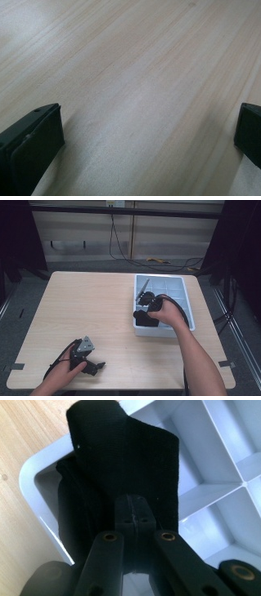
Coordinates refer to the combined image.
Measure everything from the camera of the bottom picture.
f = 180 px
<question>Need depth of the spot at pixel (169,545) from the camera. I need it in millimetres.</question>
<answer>67 mm.</answer>
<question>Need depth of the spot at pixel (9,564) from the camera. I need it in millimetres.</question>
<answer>176 mm.</answer>
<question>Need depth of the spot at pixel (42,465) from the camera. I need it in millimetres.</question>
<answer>92 mm.</answer>
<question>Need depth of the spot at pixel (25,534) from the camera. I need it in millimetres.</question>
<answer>174 mm.</answer>
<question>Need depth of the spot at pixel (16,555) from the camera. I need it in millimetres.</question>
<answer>176 mm.</answer>
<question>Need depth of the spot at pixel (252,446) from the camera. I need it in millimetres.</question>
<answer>187 mm.</answer>
